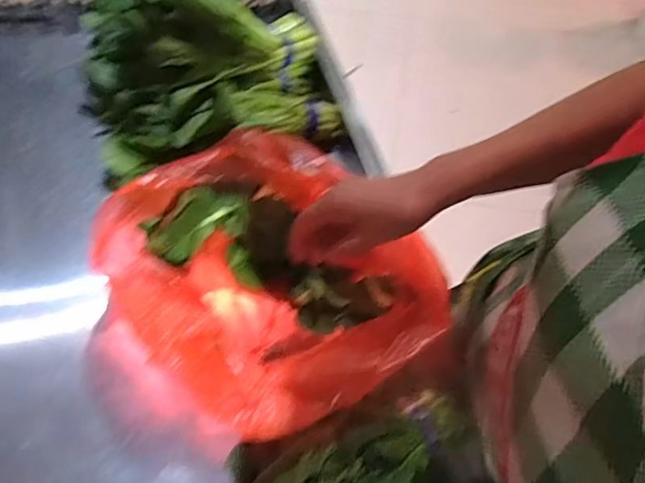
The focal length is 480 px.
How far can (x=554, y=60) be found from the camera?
5.768 ft

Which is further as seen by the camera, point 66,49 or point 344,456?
point 66,49

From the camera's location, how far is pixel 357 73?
173.2cm

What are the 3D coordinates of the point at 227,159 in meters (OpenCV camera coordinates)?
(-0.098, -0.084, 0.488)

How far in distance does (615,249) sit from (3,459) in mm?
520

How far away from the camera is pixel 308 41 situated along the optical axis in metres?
0.71

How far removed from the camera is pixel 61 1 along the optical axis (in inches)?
26.52

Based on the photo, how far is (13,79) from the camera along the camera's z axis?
638 millimetres

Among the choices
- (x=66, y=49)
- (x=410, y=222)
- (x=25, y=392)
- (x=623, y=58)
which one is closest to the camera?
(x=410, y=222)

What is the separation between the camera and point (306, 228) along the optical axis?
439mm

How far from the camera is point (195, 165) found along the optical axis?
482 millimetres

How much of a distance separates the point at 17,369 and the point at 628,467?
0.51m

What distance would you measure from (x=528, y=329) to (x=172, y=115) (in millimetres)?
489

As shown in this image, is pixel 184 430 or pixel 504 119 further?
pixel 504 119

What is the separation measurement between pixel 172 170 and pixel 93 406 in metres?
0.25

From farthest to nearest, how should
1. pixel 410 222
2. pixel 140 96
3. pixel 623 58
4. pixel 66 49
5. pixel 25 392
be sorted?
pixel 623 58 → pixel 66 49 → pixel 140 96 → pixel 25 392 → pixel 410 222

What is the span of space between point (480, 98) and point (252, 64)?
54.15 inches

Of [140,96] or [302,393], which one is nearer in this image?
[302,393]

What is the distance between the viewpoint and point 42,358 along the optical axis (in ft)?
1.56

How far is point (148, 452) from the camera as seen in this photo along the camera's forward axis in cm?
48.3

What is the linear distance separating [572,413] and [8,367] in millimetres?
490

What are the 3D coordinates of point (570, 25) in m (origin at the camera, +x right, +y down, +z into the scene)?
(0.886, -0.773, 1.741)

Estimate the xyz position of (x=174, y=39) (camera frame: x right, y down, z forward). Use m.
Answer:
(-0.179, -0.244, 0.569)
